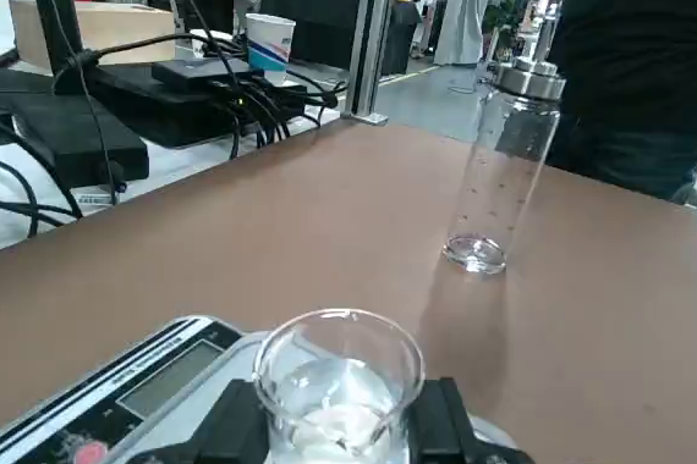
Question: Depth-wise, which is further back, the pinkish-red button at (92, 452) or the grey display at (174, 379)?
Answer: The grey display.

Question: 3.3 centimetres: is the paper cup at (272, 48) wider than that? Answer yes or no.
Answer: Yes.

